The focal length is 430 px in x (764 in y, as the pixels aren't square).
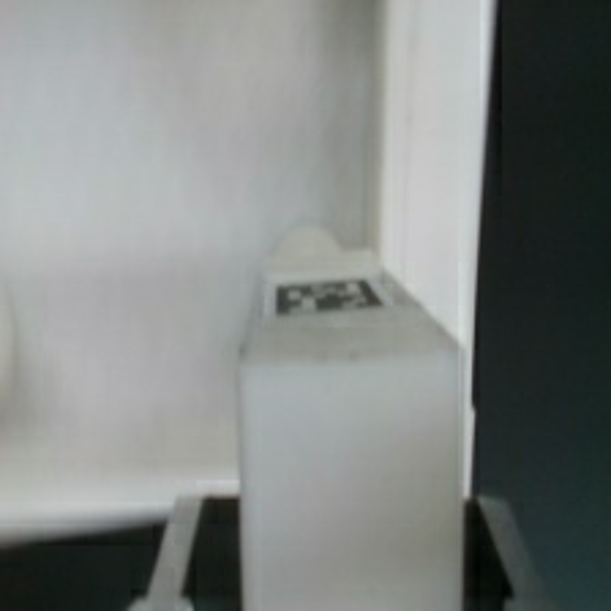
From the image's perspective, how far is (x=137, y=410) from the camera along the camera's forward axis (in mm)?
148

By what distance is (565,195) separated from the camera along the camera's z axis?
0.146 metres

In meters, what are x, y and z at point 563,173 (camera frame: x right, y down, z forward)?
(0.085, -0.024, 0.145)

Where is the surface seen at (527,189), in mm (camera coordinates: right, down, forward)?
(73, -21, 145)

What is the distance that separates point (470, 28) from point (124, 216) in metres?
0.108

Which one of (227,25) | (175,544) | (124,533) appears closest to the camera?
(175,544)

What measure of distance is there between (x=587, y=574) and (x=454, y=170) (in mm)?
116

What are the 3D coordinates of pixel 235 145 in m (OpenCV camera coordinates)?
(-0.024, -0.028, 0.138)

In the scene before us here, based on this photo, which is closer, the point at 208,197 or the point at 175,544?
the point at 175,544

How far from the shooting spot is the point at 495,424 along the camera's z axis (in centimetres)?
15.6

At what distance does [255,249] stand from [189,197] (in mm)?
23

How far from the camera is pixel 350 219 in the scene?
0.468 ft

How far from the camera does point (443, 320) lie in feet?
0.399

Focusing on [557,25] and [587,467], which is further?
[587,467]

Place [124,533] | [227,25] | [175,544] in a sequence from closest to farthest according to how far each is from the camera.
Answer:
[175,544]
[227,25]
[124,533]

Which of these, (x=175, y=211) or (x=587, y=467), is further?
(x=587, y=467)

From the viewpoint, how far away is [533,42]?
0.456 ft

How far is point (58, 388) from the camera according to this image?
0.476 feet

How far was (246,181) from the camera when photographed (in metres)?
0.140

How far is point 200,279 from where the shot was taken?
0.143m

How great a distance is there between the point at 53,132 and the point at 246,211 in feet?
0.200

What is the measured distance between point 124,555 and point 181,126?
8.9cm

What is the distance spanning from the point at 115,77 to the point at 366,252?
83 mm
